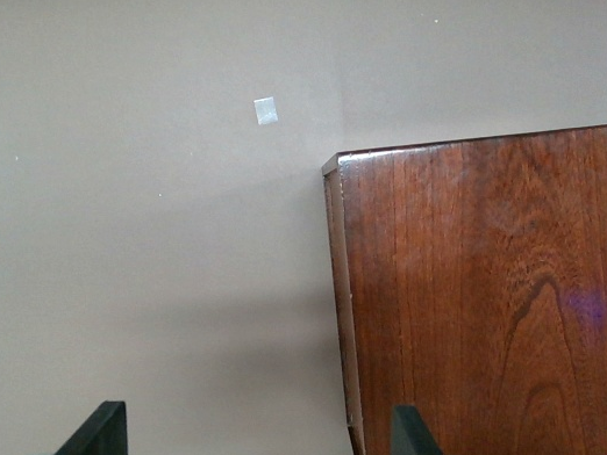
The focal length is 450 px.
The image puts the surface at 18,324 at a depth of 56.3 centimeters.
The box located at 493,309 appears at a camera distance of 36.4 centimeters.
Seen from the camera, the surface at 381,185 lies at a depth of 35.3 centimeters.
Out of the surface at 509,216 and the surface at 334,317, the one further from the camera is the surface at 334,317.
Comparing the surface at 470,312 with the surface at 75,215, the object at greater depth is the surface at 75,215.
